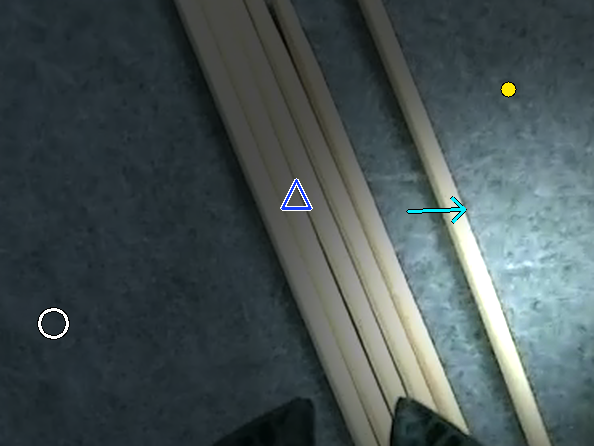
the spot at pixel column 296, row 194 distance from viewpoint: 19 centimetres.
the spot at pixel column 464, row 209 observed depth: 20 centimetres.
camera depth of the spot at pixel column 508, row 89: 20 centimetres.
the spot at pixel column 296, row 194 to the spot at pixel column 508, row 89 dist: 7 centimetres.
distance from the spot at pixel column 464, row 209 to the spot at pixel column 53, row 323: 11 centimetres.
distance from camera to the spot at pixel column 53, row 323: 19 centimetres.
